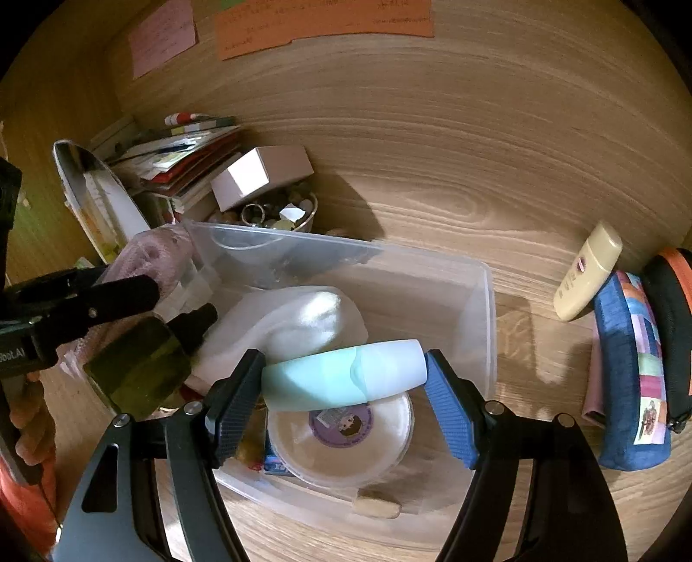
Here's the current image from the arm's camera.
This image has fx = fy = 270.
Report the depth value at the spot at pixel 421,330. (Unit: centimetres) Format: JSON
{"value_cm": 20.3}
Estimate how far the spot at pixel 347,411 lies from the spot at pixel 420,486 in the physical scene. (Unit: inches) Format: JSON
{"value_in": 3.4}
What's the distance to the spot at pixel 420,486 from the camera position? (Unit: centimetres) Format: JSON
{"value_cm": 12.9}
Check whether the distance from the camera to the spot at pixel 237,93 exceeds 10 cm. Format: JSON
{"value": true}
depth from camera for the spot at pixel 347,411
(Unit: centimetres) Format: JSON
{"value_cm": 11.0}
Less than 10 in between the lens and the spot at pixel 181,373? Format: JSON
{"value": true}
